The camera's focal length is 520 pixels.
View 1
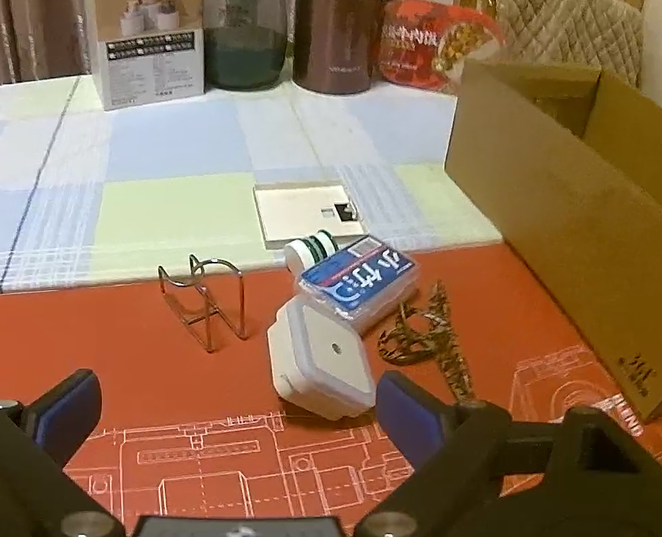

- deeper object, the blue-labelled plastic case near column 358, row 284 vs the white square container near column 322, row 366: the blue-labelled plastic case
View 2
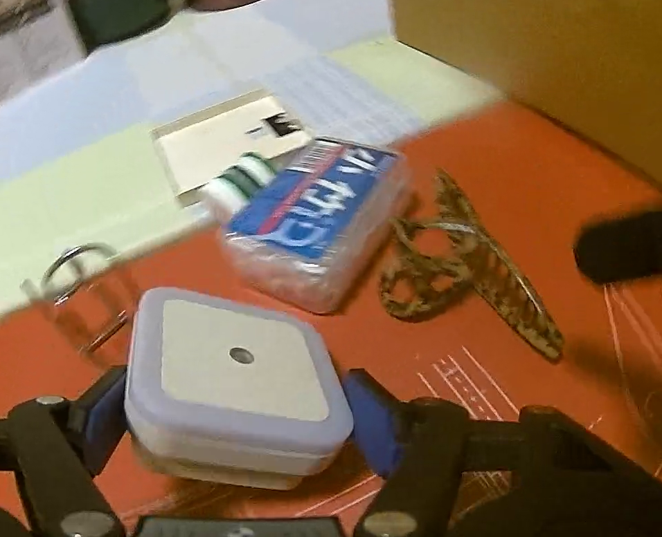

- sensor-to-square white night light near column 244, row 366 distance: 14.0 cm
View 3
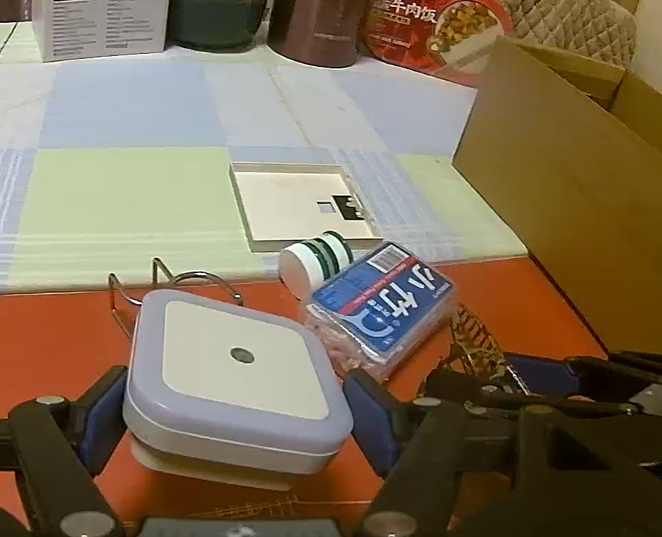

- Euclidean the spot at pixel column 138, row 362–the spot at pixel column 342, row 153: 32.4 cm
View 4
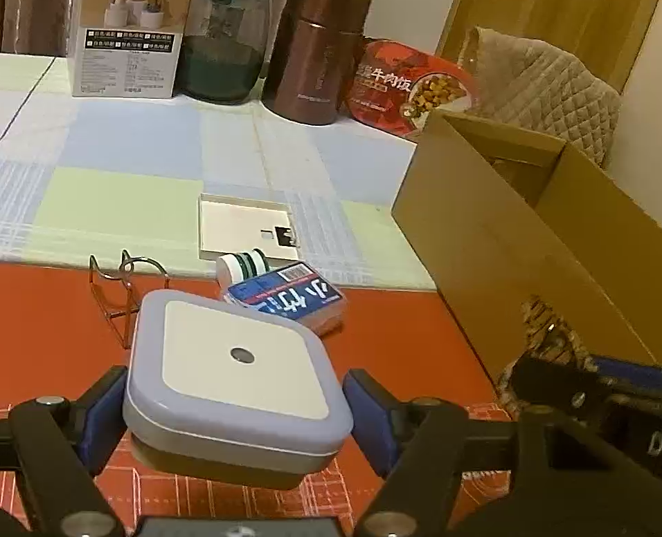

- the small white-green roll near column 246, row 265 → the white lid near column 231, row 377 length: 25.3 cm
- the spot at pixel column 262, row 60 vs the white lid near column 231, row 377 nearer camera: the white lid near column 231, row 377
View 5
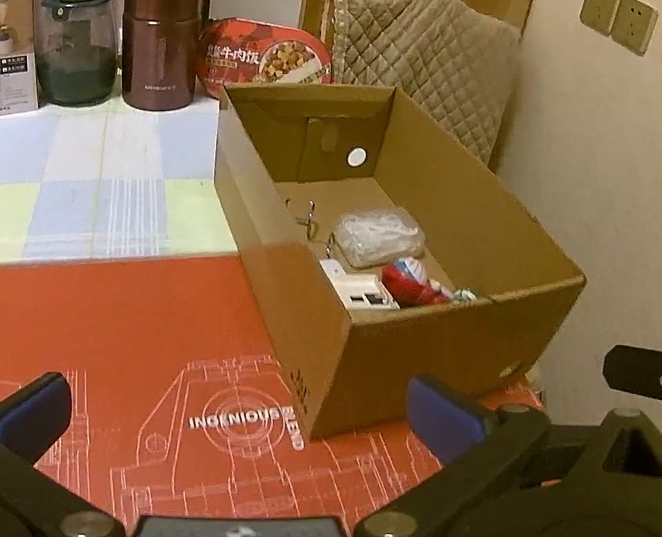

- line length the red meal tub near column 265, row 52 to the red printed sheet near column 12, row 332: 53.3 cm
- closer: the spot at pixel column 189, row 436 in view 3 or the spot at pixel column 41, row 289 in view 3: the spot at pixel column 189, row 436 in view 3
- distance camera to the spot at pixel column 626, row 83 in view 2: 22.5 cm
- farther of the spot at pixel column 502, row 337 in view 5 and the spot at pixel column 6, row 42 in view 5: the spot at pixel column 6, row 42 in view 5
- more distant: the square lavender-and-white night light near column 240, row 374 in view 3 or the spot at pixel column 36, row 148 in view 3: the spot at pixel column 36, row 148 in view 3
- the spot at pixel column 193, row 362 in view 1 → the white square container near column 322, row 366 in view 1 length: 9.6 cm
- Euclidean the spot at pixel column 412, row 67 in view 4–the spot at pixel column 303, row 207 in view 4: 32.5 cm
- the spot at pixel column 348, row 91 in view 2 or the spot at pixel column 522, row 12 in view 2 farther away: the spot at pixel column 348, row 91 in view 2
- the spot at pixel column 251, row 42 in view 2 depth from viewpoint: 41.6 cm
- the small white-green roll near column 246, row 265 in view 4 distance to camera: 38.1 cm
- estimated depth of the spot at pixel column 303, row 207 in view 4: 51.5 cm
